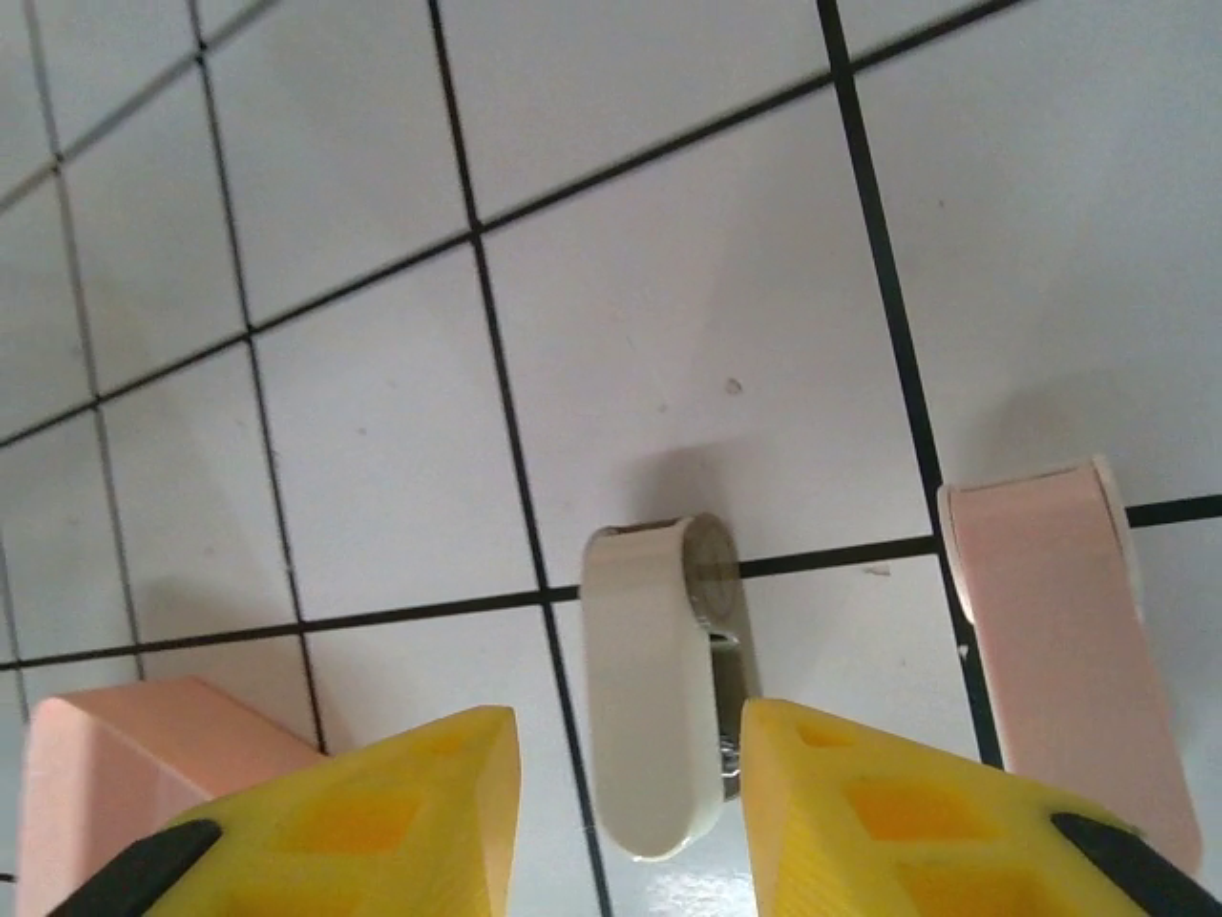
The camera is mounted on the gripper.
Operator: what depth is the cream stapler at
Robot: 5.8 inches
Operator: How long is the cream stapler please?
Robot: 2.5 inches
